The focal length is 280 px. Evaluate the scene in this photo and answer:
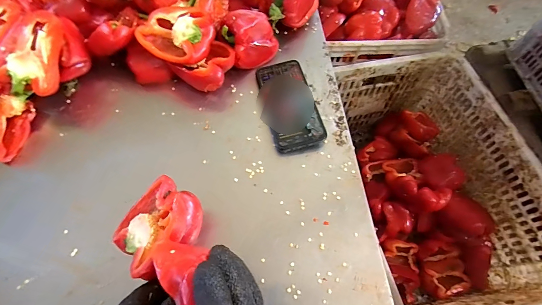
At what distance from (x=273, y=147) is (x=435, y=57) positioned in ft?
1.608

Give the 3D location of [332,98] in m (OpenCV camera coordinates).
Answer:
(0.101, -0.089, 0.465)

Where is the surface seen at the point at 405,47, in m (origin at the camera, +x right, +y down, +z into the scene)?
(0.327, -0.255, 0.682)

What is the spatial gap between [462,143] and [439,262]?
286 mm

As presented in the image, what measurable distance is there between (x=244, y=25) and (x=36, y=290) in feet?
1.474

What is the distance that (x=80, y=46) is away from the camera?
0.449 m

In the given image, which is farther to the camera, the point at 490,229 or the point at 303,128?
the point at 490,229

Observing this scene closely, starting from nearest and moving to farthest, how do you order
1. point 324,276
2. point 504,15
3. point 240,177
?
point 324,276 < point 240,177 < point 504,15

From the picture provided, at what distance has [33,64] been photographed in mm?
412

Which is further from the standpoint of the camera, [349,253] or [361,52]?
[361,52]

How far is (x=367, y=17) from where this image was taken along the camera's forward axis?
0.678 meters

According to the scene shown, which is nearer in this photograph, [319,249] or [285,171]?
[319,249]

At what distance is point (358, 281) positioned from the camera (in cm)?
34.0

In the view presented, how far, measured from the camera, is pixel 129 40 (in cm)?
46.4

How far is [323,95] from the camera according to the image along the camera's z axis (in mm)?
468

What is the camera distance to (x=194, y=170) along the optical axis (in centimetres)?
40.5

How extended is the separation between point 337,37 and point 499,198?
0.515 meters

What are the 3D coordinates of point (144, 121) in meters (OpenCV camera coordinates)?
(-0.201, -0.050, 0.448)

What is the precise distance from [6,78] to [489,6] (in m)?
1.534

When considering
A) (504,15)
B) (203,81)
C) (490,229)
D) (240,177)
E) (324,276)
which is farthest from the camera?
(504,15)

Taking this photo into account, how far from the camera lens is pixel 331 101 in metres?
0.462

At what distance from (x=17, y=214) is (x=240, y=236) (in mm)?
316

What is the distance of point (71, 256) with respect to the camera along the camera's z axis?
35.6cm
